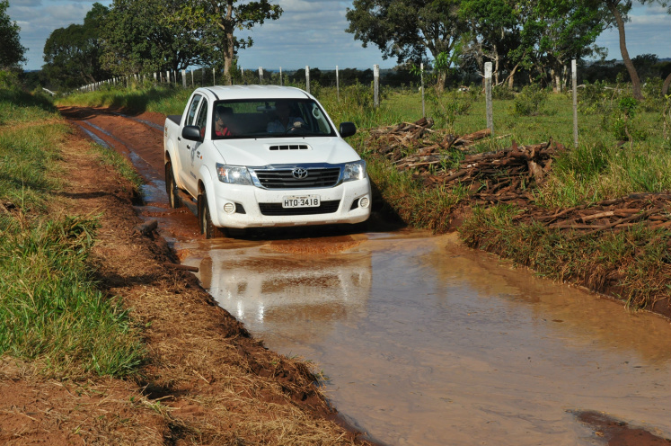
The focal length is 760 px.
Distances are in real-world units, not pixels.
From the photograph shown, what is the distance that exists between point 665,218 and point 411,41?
5790 centimetres

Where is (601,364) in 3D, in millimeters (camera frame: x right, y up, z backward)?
(1847, -983, -5254)

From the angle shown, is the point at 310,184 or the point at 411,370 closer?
the point at 411,370

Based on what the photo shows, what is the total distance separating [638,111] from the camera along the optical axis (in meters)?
20.3

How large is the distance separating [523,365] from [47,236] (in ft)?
12.8

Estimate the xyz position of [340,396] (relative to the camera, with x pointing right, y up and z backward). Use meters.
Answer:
(0.03, -1.08, -4.70)

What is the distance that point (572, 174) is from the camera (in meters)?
9.03

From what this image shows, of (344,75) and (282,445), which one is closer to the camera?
(282,445)

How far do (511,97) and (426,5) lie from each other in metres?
20.9

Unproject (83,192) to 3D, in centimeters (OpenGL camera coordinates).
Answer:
(-369, 44, -1107)

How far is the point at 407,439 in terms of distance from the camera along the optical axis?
414 cm

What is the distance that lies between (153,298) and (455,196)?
509 cm

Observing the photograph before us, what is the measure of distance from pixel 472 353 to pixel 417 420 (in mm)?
1219

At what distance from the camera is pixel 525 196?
9312mm

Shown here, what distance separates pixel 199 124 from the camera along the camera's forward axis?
10086mm

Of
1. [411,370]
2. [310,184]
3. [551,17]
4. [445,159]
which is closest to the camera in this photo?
[411,370]

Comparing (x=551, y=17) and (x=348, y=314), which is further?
(x=551, y=17)

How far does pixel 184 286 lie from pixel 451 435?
10.2ft

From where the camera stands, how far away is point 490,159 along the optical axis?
10344 millimetres

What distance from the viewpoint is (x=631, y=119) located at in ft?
53.3

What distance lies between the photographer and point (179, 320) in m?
5.45

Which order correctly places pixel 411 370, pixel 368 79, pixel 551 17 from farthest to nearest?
pixel 368 79, pixel 551 17, pixel 411 370

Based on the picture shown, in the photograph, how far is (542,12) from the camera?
1976 inches
